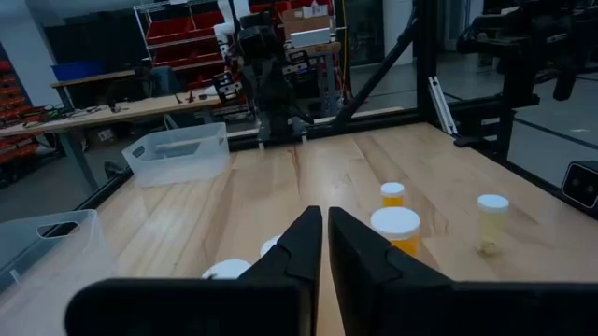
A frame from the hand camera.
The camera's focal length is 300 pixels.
When the pale yellow translucent medicine bottle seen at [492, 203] is moved to the white cap seen at [395, 220], does it go right or left in the photo?
Answer:
left
Does moving the gripper forward 370 mm result in the fingertips stopping short of the white cap seen at [395, 220]? True or false?
Answer:
false
Can you tell me whether moving the gripper 120 mm forward would leave its fingertips short of the pale yellow translucent medicine bottle? True or false?
Answer:
true
